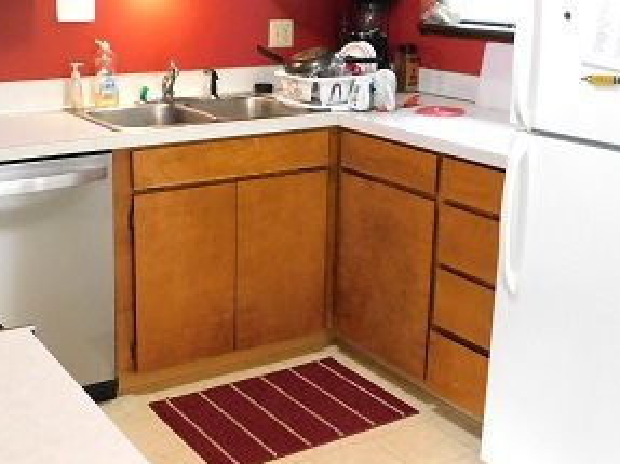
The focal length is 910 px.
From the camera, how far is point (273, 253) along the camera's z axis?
3.22 metres

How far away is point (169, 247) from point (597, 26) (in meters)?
1.51

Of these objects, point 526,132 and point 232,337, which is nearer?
point 526,132

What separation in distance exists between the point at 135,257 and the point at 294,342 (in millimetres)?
770

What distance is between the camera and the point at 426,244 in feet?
9.67

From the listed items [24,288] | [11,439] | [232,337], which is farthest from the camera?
[232,337]

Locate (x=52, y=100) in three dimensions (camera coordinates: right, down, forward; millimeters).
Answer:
(-935, -478, 3216)

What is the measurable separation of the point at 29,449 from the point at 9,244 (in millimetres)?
1748

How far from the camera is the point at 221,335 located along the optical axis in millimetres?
3187

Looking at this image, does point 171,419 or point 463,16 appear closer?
point 171,419

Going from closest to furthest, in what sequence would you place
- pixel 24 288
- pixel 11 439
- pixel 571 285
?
pixel 11 439 < pixel 571 285 < pixel 24 288

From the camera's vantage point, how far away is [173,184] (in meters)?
2.93

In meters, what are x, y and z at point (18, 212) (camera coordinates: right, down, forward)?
(-0.87, -0.06, 2.65)

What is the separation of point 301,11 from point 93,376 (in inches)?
68.7

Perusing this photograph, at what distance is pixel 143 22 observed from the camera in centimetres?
337

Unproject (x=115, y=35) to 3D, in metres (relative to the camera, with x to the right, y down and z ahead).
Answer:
(-0.73, -0.74, 3.31)

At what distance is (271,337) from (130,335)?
0.56 meters

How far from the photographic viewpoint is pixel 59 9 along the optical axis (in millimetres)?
3166

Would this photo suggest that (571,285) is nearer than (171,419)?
Yes

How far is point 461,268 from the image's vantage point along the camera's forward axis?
2832 mm

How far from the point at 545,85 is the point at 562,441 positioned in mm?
901

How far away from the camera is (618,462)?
89.3 inches

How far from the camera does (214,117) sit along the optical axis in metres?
3.26
